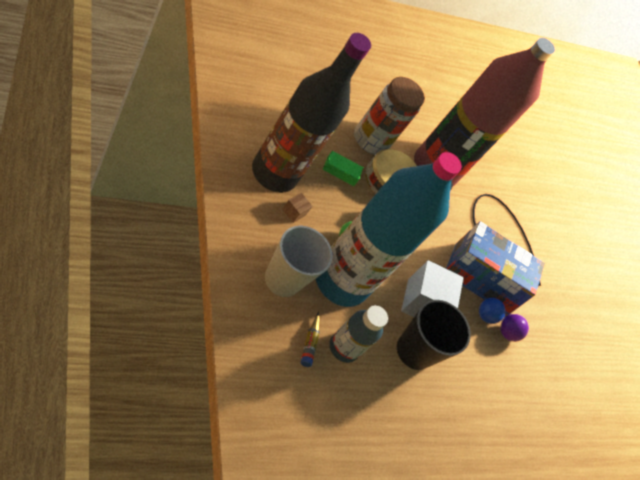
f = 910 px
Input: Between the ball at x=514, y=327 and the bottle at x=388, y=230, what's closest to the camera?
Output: That would be the bottle.
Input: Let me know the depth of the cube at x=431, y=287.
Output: 1.31 m.
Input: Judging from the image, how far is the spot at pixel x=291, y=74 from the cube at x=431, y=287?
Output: About 0.44 m.
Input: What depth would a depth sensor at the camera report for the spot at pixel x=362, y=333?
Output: Depth: 1.20 m.
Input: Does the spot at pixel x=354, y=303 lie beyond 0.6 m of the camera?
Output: Yep
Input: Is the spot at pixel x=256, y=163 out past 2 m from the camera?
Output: Nope
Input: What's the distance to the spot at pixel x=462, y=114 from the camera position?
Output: It's roughly 1.39 m from the lens.
